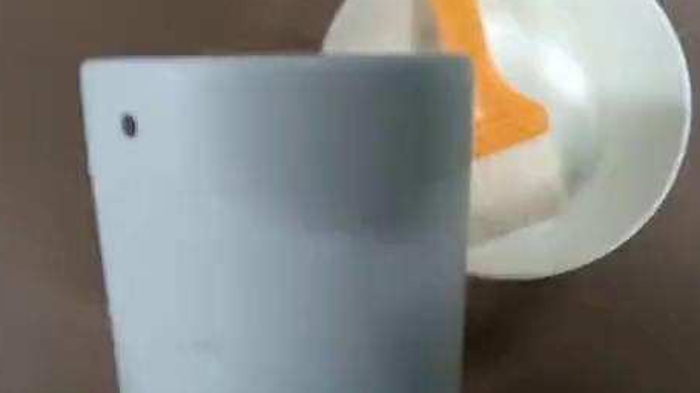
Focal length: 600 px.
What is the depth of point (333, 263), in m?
0.072
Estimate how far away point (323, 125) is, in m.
0.068
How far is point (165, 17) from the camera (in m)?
0.244
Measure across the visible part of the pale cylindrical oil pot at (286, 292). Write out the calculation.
True size ≈ 5.2 cm
Opposite edges: (111, 320), (462, 318)
Size in pixels = √((462 − 111)² + (320 − 318)²) = 351 px
